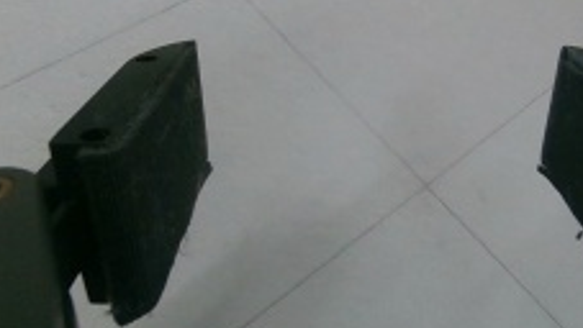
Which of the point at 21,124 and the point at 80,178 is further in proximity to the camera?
the point at 21,124

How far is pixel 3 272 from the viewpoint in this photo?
65mm

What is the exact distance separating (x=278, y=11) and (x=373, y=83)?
3.9 centimetres

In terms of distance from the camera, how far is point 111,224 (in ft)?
0.270

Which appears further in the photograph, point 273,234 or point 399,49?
point 399,49

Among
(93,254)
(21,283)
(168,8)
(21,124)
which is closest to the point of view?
(21,283)

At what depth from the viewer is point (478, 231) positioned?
14.0cm

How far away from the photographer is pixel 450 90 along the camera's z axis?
160mm

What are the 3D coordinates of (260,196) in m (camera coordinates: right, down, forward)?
(-0.007, 0.008, 0.143)

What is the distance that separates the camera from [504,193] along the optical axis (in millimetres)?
145

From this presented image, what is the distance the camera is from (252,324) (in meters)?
0.128

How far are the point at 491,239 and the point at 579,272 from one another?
0.075 ft

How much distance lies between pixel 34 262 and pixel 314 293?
0.077 m

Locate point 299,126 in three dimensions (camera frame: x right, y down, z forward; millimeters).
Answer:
(2, -10, 153)

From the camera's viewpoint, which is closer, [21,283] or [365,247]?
[21,283]

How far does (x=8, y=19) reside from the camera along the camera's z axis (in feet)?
0.555

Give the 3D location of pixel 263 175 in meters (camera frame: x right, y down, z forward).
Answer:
(-0.007, 0.003, 0.146)

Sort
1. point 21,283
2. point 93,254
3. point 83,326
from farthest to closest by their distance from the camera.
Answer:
point 83,326 → point 93,254 → point 21,283

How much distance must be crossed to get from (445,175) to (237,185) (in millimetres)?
55

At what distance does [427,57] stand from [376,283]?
0.238 feet

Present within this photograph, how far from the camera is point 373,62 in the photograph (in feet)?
0.540

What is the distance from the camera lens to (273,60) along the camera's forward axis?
0.165 m

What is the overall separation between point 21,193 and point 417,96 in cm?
11.1
